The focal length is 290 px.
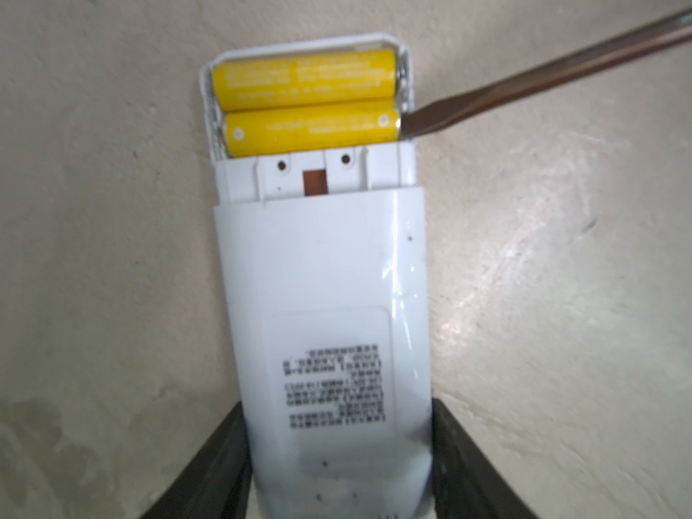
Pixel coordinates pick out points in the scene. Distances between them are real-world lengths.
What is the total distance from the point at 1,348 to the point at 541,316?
0.577ft

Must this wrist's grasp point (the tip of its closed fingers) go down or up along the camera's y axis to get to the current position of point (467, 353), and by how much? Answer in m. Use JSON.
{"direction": "up", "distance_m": 0.021}

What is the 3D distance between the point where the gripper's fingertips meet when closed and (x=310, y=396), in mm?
26

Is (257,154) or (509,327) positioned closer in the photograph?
(257,154)

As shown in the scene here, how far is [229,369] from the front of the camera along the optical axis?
95mm

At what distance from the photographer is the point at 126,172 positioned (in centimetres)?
8.2

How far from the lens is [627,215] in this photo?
0.08 m

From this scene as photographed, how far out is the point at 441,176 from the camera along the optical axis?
0.08 m

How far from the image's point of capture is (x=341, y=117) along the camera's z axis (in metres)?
0.07

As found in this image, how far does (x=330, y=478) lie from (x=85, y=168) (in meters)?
0.11

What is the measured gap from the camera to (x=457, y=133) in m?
0.08

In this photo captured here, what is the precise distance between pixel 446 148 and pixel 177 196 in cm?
7.8

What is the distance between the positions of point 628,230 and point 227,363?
12.5 cm

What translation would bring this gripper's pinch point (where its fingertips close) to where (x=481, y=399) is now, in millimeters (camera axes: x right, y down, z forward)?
(47, -6, 0)

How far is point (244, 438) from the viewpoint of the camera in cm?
8.3

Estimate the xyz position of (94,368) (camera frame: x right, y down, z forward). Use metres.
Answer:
(-0.085, 0.034, 0.096)

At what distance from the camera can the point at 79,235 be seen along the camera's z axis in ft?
0.28

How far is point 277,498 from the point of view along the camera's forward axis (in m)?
0.08

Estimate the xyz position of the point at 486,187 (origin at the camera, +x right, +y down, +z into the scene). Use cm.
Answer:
(3.9, -1.9, 8.2)

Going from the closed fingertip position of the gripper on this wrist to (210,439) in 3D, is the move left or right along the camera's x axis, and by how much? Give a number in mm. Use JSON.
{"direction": "left", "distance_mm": 32}

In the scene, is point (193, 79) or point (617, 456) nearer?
point (193, 79)

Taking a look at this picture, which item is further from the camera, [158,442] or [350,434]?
[158,442]

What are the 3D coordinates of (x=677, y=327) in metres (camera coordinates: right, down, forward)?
(0.098, 0.019, 0.090)

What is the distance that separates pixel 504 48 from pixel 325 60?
0.05 m

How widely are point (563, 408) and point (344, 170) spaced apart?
0.324 ft
